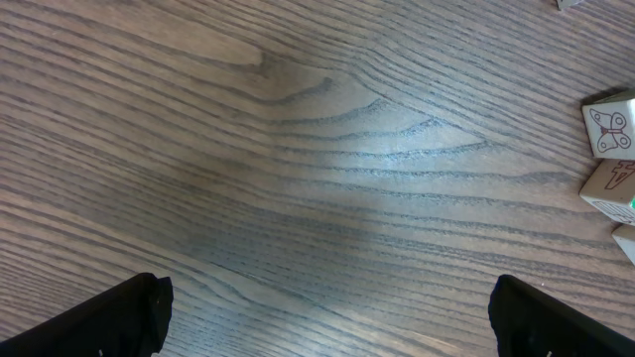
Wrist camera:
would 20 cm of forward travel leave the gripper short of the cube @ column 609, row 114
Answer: no
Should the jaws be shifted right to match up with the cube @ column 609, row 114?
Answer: yes
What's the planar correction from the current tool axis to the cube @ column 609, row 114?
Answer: 14.9 cm to the right; 3.1 cm up
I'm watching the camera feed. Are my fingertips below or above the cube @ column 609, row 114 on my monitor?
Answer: below
